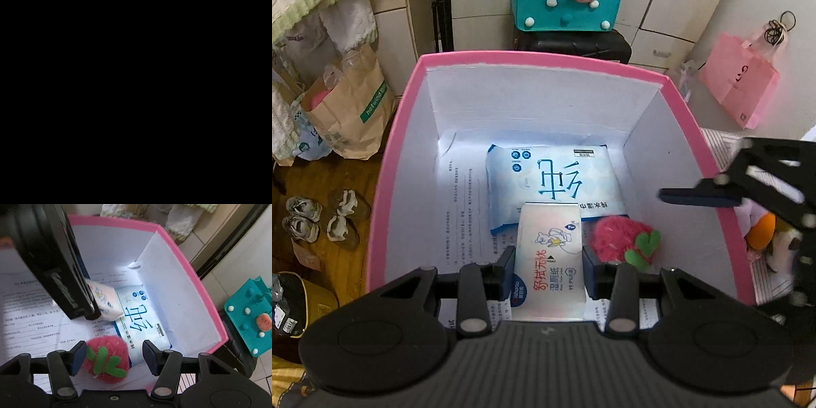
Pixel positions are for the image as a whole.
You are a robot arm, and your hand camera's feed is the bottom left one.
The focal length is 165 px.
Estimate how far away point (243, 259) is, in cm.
59.6
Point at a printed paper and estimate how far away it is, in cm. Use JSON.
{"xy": [28, 313], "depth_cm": 21.4}
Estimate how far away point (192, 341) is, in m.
0.22
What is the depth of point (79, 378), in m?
0.20
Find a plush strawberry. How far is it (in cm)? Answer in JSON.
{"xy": [107, 358], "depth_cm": 18.6}
